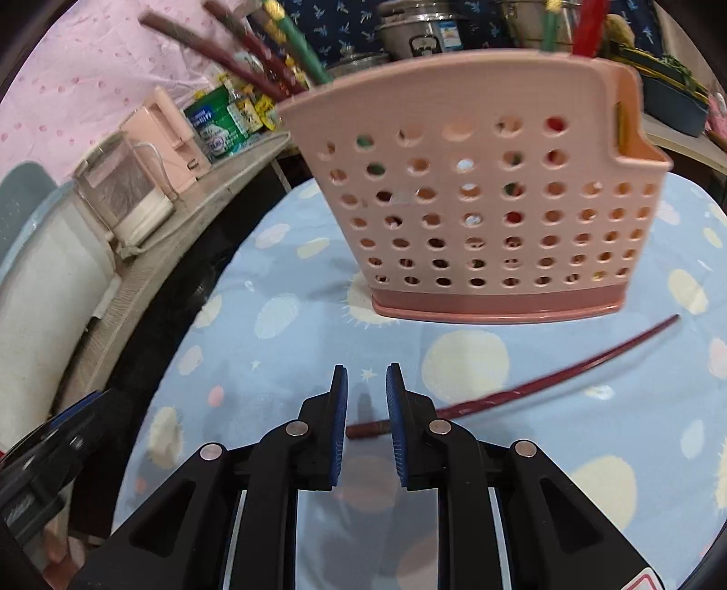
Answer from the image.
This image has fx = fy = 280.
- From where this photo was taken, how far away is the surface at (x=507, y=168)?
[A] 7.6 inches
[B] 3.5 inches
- [B]
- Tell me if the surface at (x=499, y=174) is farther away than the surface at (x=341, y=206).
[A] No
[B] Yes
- [A]
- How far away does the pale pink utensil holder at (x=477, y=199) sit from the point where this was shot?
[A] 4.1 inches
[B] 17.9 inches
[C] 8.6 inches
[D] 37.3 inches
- [A]
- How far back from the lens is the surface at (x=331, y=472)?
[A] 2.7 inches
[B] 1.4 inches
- [A]
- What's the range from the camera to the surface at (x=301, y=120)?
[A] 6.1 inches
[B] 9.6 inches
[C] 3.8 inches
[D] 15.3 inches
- [C]
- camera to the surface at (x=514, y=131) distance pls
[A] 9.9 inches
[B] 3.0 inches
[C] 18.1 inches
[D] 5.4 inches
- [B]
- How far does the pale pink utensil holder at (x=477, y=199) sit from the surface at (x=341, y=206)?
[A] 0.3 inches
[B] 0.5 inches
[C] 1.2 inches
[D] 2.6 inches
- [D]
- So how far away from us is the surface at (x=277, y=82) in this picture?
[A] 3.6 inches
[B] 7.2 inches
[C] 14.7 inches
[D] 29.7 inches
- [A]
